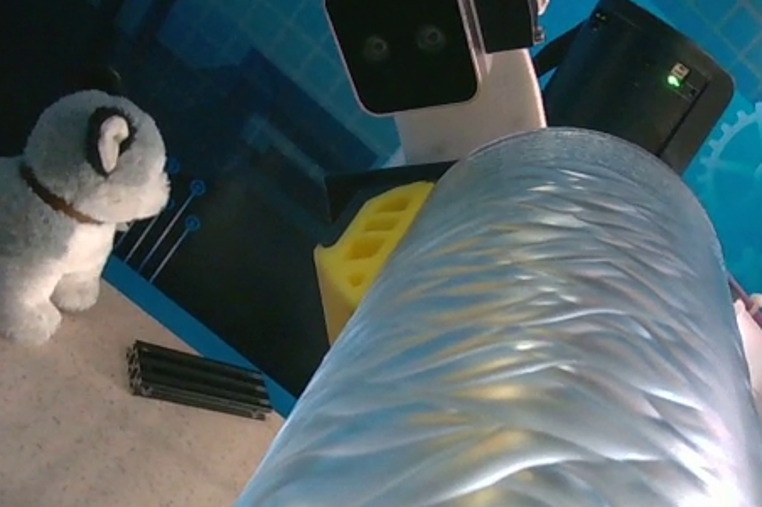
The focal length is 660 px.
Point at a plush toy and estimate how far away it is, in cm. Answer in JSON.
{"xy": [21, 226], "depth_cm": 54.3}
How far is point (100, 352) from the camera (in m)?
0.64
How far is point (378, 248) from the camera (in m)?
0.17
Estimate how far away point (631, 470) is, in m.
0.07
